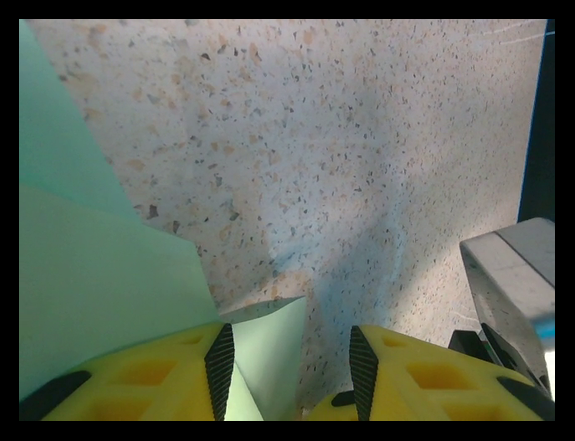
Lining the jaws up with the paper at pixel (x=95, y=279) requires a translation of 4 centimeters to the left and 3 centimeters up.
